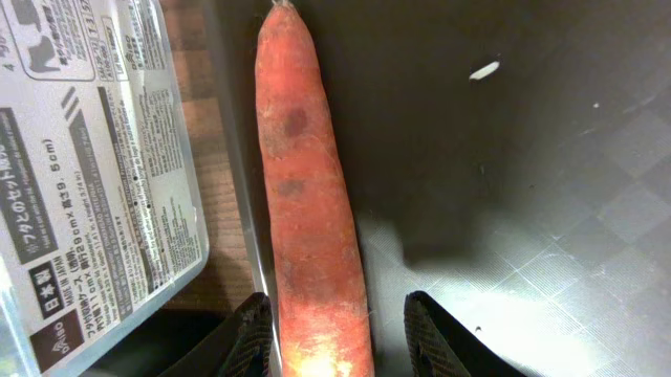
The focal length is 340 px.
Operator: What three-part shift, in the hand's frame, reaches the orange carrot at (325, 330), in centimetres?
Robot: left 0.3 centimetres; down 0.5 centimetres; back 0.3 centimetres
